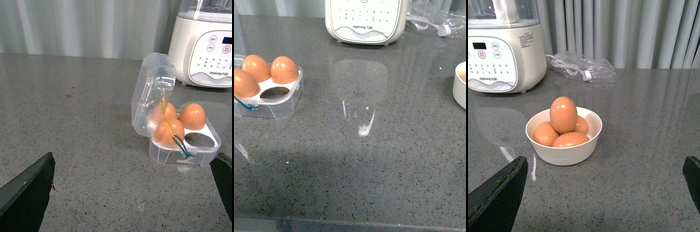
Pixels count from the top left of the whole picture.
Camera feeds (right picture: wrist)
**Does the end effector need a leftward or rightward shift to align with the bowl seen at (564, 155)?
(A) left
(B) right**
A

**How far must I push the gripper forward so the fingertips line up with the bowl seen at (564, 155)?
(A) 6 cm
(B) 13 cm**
B

